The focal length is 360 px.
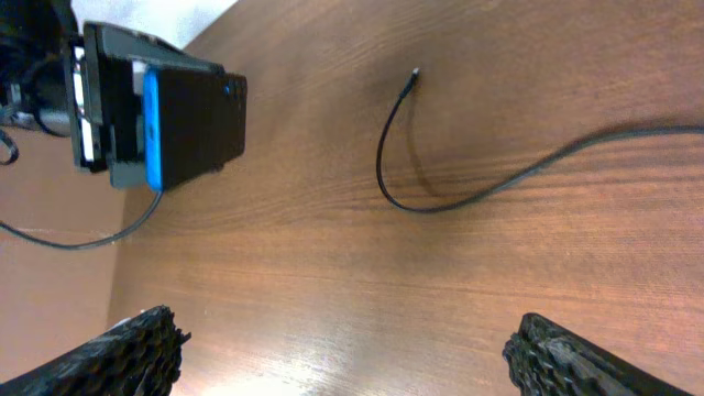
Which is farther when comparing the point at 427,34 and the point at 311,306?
the point at 311,306

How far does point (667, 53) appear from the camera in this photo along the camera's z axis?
0.714 ft

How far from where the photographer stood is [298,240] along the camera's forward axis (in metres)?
0.419

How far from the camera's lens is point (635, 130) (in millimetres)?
222

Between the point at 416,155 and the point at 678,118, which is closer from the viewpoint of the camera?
the point at 678,118

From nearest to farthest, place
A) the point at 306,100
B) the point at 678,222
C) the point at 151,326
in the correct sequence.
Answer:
the point at 151,326 < the point at 678,222 < the point at 306,100

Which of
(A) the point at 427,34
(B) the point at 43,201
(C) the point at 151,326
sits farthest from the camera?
(B) the point at 43,201

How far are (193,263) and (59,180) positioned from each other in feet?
1.540

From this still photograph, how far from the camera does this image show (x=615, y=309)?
0.699 feet

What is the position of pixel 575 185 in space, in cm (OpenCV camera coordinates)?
(15.2, -0.8, 23.8)

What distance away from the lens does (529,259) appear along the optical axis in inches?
9.83

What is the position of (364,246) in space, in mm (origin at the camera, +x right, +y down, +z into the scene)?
(15, 49, 351)

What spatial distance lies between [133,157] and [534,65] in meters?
0.333

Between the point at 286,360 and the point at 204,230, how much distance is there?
27.8cm

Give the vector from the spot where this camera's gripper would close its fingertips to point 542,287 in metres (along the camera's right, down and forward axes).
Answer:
(0.132, 0.027, 0.147)

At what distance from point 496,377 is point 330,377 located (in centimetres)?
16.7

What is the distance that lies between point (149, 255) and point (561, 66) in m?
0.759

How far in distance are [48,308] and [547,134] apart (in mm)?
966

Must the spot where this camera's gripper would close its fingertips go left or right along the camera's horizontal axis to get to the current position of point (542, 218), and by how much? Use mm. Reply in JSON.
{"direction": "right", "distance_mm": 136}

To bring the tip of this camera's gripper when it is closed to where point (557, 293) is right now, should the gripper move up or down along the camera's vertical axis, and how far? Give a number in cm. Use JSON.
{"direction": "down", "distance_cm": 2.9}

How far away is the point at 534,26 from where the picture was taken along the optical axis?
27.5 centimetres

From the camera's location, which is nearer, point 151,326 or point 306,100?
point 151,326

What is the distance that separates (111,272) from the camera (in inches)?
33.14

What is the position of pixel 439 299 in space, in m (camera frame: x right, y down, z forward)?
(0.073, 0.084, 0.289)

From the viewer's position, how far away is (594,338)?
21.7cm

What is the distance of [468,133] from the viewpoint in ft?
0.977

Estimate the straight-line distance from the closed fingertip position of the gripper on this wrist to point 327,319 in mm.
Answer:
288
